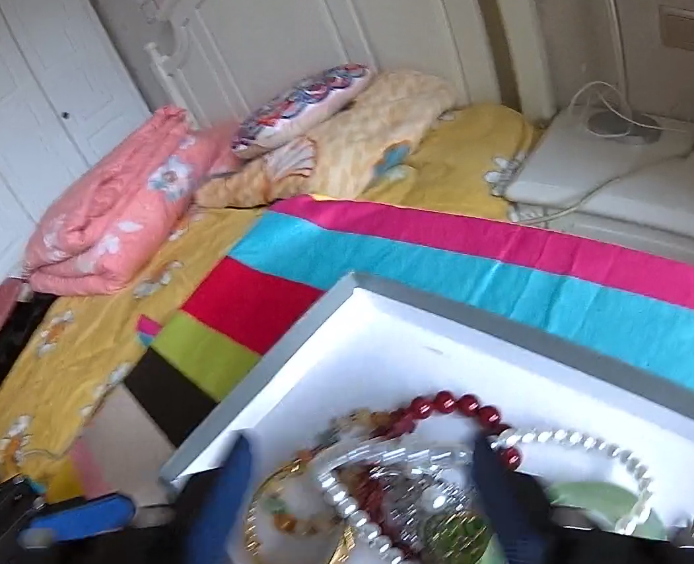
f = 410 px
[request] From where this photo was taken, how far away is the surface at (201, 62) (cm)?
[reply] About 133.8 centimeters
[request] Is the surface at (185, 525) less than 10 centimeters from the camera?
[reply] Yep
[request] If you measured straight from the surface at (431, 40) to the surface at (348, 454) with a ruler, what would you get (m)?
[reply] About 0.935 meters
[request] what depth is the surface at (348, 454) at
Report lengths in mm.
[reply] About 174 millimeters
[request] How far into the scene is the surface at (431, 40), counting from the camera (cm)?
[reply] About 81.9 centimeters
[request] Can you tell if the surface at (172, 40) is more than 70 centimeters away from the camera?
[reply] Yep
